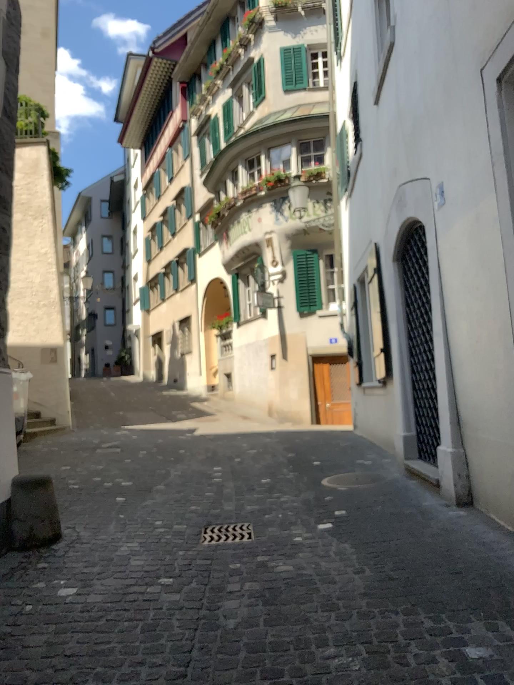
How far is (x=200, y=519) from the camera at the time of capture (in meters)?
4.49

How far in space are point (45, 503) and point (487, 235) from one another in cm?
346

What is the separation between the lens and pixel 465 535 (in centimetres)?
368

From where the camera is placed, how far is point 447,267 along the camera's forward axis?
14.2 feet

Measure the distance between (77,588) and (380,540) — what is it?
1858 millimetres

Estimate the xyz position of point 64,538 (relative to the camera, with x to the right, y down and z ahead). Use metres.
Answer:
(-1.37, 1.39, 4.08)

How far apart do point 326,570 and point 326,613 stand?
0.54 metres

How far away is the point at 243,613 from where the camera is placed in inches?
110

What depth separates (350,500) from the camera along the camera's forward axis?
4824 mm

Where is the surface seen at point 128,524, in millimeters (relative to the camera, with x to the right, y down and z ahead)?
(-985, 1399, 4391)

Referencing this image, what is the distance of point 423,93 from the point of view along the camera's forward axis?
4.71 meters

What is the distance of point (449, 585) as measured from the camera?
2924 millimetres

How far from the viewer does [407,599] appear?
2805mm

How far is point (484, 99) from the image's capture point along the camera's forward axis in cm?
345

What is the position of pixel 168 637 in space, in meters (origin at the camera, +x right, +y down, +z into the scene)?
(-0.40, 1.34, 2.60)
